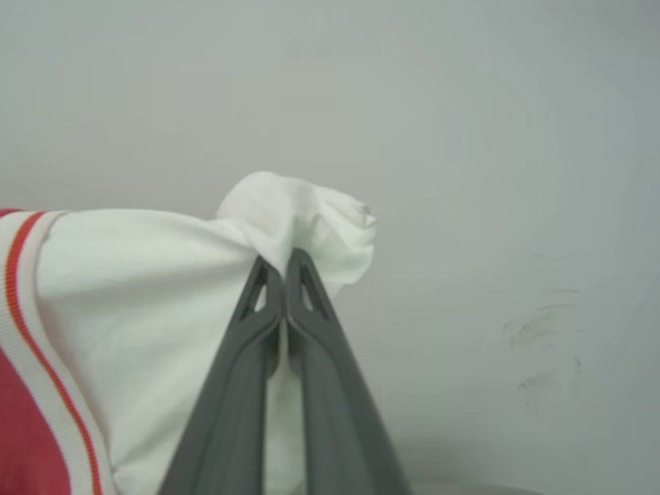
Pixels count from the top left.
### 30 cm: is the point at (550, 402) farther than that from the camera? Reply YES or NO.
YES

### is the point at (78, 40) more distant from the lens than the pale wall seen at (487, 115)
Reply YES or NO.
NO

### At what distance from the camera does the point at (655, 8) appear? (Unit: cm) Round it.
About 42 cm from the camera.

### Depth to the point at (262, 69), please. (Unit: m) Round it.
I'd say 0.38 m.

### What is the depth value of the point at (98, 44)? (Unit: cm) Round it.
35 cm.

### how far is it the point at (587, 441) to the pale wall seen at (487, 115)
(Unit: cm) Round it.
Around 54 cm, point to point.

